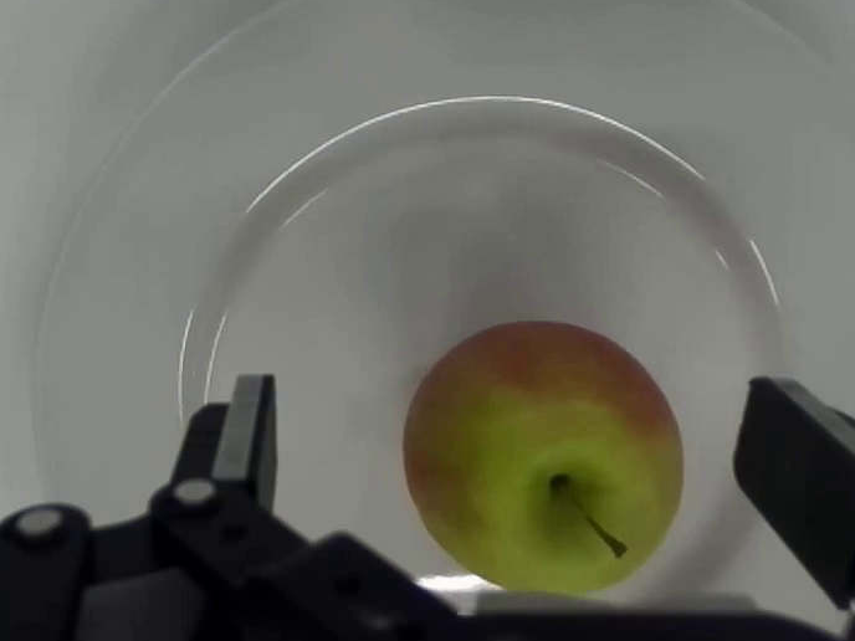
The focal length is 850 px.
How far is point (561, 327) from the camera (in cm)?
20.7
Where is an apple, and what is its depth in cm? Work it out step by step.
Location: (541, 463)
Endpoints: (403, 459), (682, 459)
Span in the image = 682 - 403 = 279 px
Real span ≈ 6.4 cm
Depth = focal length × real span / span in the image = 850 × 6.4 / 279 = 19.5 cm
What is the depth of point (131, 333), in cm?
24.1
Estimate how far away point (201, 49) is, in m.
0.241
